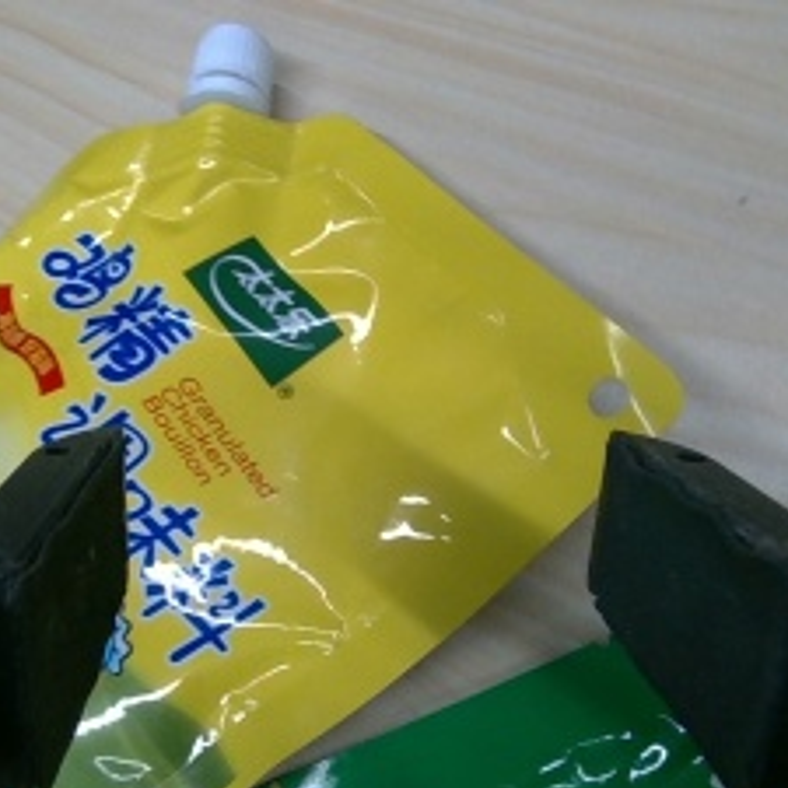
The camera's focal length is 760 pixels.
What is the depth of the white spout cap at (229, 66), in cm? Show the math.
Physical size ≈ 2.0 cm
Edge pixels: (189, 65), (273, 69)
Apparent size = √((273 − 189)² + (69 − 65)²) = 84 px
Distance from the camera = focal length × physical size ÷ apparent size = 760 × 2.0 ÷ 84 = 18.1 cm
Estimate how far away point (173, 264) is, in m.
0.167
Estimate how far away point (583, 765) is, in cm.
12.5
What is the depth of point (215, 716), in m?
0.137
